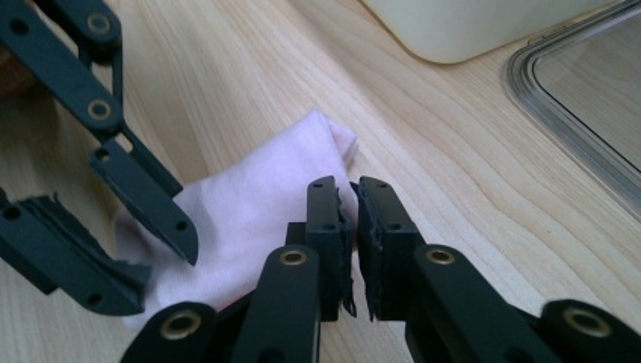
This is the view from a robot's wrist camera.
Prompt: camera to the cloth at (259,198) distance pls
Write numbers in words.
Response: ten centimetres

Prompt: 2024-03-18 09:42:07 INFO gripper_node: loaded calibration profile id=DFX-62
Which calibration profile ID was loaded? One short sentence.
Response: The calibration profile ID was DFX-62.

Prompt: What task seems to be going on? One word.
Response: Folding

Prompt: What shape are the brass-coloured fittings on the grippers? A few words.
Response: Round, like rings

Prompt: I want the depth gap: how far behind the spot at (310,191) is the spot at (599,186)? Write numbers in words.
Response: seven centimetres

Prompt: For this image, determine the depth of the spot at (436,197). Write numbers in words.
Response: fourteen centimetres

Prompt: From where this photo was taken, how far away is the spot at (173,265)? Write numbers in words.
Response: ten centimetres

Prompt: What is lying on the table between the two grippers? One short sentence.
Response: It is a pale pink cloth.

